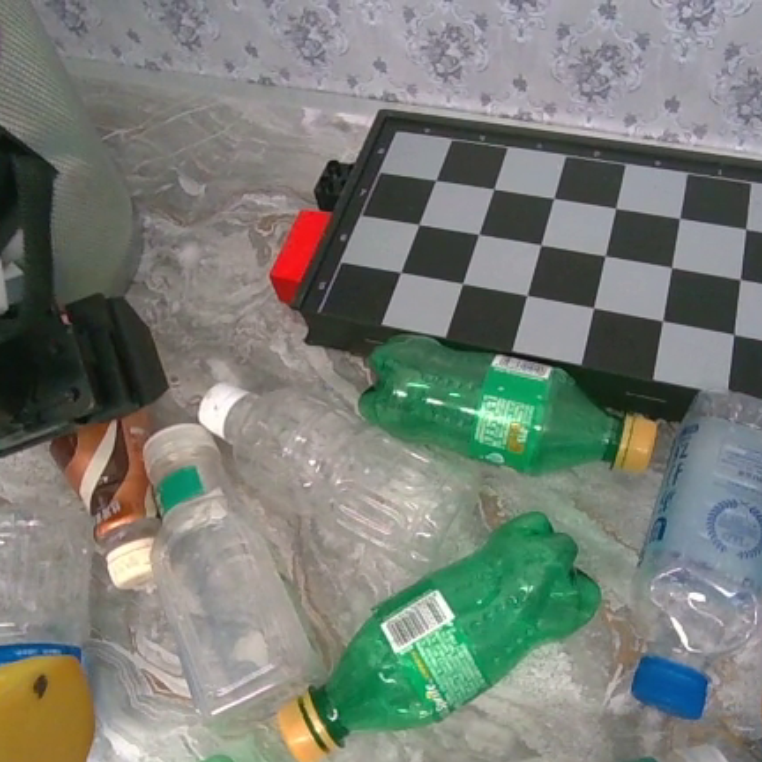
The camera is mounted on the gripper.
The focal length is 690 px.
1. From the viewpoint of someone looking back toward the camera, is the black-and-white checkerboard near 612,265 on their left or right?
left
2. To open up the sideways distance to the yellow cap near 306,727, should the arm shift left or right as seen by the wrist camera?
right
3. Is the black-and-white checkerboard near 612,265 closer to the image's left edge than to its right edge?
no
